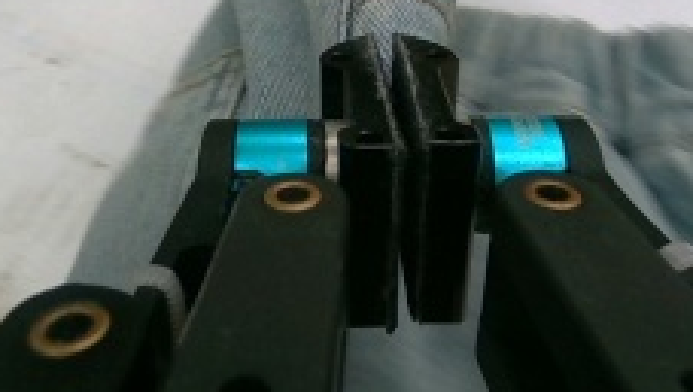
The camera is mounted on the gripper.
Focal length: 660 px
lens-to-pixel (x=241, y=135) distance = 9.8cm
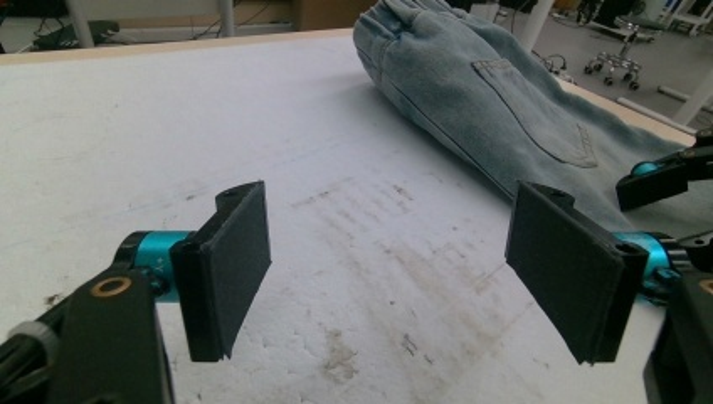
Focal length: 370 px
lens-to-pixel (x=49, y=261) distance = 15.9cm
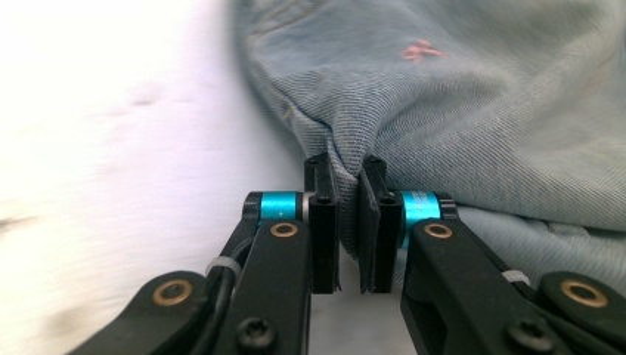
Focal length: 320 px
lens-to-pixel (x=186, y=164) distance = 14.0cm
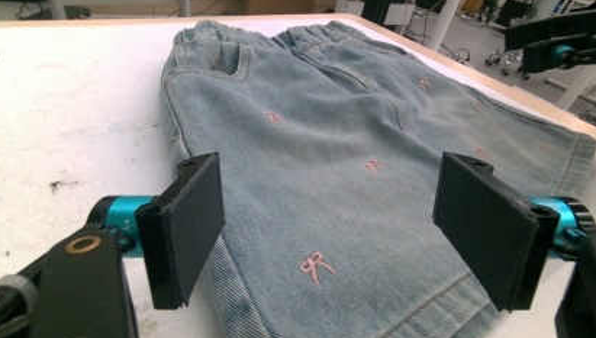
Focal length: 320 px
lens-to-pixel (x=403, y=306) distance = 15.7cm
